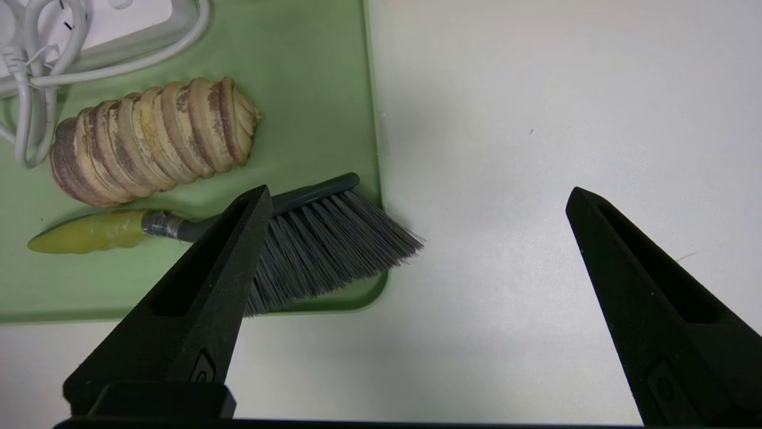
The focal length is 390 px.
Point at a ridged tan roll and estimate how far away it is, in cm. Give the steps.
Pixel: (159, 139)
Edge pixels: (52, 170), (257, 110)
Span in the image = √((257 - 52)² + (170 - 110)²) = 214 px
Physical span ≈ 15.0 cm
Distance from the camera = focal length · physical span / span in the image = 390 · 15.0 / 214 = 27.3 cm
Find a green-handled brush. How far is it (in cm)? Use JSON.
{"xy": [334, 242], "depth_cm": 24.5}
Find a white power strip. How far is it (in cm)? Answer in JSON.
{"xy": [136, 25], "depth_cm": 25.2}
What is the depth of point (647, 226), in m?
0.261
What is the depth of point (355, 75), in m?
0.269
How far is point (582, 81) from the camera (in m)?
0.253
